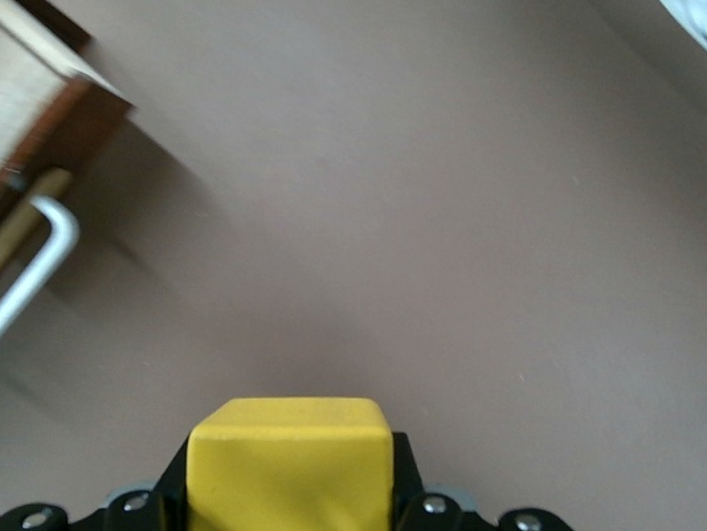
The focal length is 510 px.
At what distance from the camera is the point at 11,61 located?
0.337 metres

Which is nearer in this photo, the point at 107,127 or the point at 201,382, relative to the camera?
the point at 107,127

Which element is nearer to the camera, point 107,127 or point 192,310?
point 107,127

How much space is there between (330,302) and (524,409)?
21.0 centimetres

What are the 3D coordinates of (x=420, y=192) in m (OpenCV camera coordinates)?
(0.060, -0.066, 0.469)

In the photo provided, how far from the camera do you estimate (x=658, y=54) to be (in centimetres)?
46.7

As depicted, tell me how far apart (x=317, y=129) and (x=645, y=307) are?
0.345 metres

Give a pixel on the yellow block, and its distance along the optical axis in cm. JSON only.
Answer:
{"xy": [286, 495], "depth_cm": 11.6}

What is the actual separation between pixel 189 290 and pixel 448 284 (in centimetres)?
23.9

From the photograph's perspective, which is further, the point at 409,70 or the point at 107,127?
the point at 409,70

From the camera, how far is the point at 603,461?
49.1 centimetres

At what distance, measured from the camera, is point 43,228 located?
13.49 inches

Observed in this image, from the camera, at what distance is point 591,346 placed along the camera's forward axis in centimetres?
48.3

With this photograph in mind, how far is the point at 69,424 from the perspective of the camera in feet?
1.566

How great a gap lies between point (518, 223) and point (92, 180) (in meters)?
0.393

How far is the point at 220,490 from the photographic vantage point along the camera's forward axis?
0.116 m

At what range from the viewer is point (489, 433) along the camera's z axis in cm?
48.7

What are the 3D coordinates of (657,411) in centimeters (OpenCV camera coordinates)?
(28.7, 13.8, 48.9)
